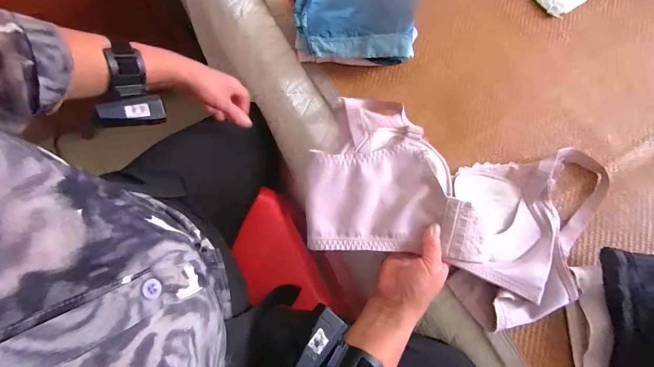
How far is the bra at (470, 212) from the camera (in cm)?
37.2
